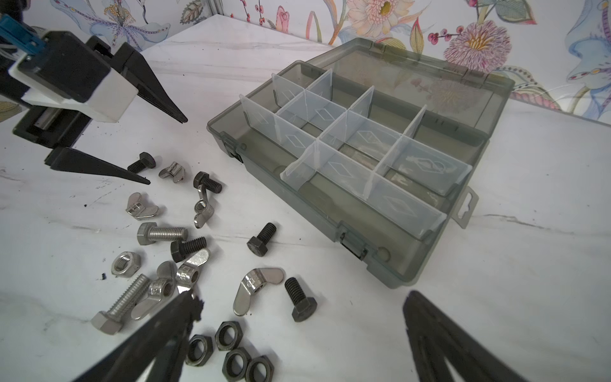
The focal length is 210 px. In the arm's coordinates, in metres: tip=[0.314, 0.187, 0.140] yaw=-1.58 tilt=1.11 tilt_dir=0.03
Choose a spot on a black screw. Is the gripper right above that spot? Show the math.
Black screw: at (299, 298)
Going straight down, the gripper lands at: (306, 328)
Offset right in the image ≈ -0.005 m
Offset up in the image ≈ 0.021 m
Image right, in the arm's axes = (cos(yaw), sin(yaw)) = (cos(-1.58), sin(-1.58)) = (-0.009, -1.000)
Image up, in the arm's axes = (-sin(yaw), cos(yaw)) = (1.000, -0.009)
Move = offset right * image right + offset up * image up = -0.005 * (-0.009, -1.000) + 0.021 * (1.000, -0.009) = (0.021, 0.005) m
New position = tip + move = (0.314, 0.187) + (0.021, 0.005) = (0.335, 0.192) m
Distance to move = sqrt(0.021^2 + 0.005^2) = 0.022 m
Lined up (within 0.02 m)? 0.022 >= 0.02, so no
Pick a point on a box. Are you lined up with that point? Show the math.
Box: at (314, 212)
Going straight down, the gripper lands at: (306, 328)
Offset right in the image ≈ 0.012 m
Offset up in the image ≈ 0.088 m
Image right, in the arm's axes = (cos(yaw), sin(yaw)) = (cos(-1.58), sin(-1.58)) = (-0.009, -1.000)
Image up, in the arm's axes = (-sin(yaw), cos(yaw)) = (1.000, -0.009)
Move = offset right * image right + offset up * image up = 0.012 * (-0.009, -1.000) + 0.088 * (1.000, -0.009) = (0.088, -0.013) m
New position = tip + move = (0.314, 0.187) + (0.088, -0.013) = (0.402, 0.174) m
Distance to move = sqrt(0.088^2 + (-0.013)^2) = 0.089 m
Lined up (within 0.02 m)? 0.089 >= 0.02, so no
